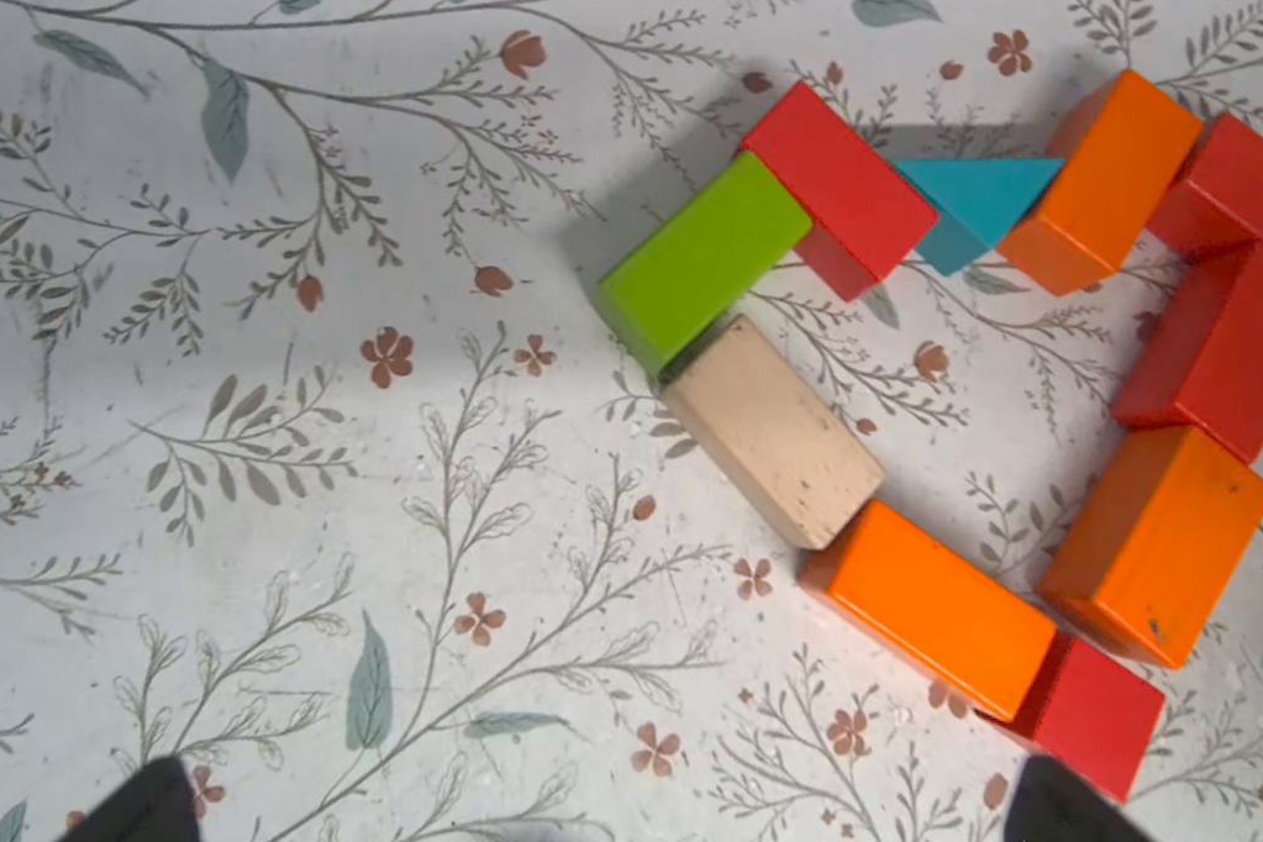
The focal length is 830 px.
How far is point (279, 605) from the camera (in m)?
0.242
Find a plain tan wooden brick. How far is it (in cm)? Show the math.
Pixel: (775, 438)
Edge pixels: (698, 353), (849, 521)
Size in pixels = √((849 − 698)² + (521 − 353)²) = 226 px
True size ≈ 6.0 cm
Depth = focal length × true size / size in pixels = 830 × 6.0 / 226 = 22.0 cm
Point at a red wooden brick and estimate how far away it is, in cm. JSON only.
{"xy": [1245, 320], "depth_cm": 24.9}
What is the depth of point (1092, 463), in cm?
26.7
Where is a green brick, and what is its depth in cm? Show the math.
Pixel: (677, 284)
Edge pixels: (619, 336), (783, 186)
Size in pixels = √((783 − 619)² + (336 − 186)²) = 222 px
True size ≈ 6.4 cm
Depth = focal length × true size / size in pixels = 830 × 6.4 / 222 = 23.9 cm
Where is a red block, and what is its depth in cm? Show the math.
Pixel: (874, 217)
Edge pixels: (758, 123), (899, 264)
Size in pixels = √((899 − 758)² + (264 − 123)²) = 199 px
True size ≈ 5.8 cm
Depth = focal length × true size / size in pixels = 830 × 5.8 / 199 = 24.2 cm
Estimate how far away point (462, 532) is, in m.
0.249
